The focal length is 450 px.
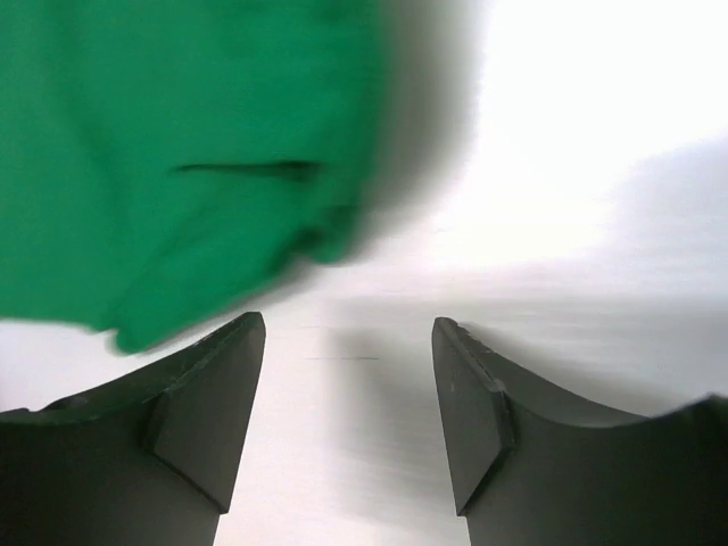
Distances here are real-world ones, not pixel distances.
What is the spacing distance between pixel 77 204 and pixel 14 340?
0.175m

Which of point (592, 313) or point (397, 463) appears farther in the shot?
point (397, 463)

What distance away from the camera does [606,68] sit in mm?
120

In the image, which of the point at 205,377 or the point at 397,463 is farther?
the point at 397,463

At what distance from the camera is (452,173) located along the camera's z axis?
14.7 cm

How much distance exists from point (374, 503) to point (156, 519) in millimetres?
123

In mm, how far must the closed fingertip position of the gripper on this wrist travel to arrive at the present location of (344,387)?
43

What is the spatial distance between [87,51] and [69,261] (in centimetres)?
12.9

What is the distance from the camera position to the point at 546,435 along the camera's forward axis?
2.43 inches

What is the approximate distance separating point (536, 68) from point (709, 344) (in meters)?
0.089

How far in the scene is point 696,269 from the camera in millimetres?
114

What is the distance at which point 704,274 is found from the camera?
11.3cm

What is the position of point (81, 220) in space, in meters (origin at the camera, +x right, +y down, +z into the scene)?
(-0.177, -0.037, 0.276)

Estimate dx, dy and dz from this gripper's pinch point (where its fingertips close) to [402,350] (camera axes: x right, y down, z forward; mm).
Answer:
(20, 10, 16)

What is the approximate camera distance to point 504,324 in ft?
0.471

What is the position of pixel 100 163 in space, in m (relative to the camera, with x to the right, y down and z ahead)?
(-0.154, -0.068, 0.257)

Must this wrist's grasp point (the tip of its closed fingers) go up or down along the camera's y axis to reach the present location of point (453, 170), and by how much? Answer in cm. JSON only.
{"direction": "up", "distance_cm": 5.3}

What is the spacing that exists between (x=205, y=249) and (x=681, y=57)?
0.183 metres

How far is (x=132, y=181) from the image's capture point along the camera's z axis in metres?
0.239

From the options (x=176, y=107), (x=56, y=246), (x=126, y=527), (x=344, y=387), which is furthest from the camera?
(x=56, y=246)

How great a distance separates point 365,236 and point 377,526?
119 millimetres

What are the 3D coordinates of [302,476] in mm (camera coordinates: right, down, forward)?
(-28, 90, 202)

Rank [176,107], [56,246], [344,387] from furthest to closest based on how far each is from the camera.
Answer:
1. [56,246]
2. [176,107]
3. [344,387]

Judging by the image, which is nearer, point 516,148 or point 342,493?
point 516,148

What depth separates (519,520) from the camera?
7.5 centimetres

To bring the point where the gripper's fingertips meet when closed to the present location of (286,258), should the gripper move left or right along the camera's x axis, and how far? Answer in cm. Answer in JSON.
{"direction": "left", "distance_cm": 2.7}

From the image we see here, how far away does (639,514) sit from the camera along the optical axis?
0.047 m
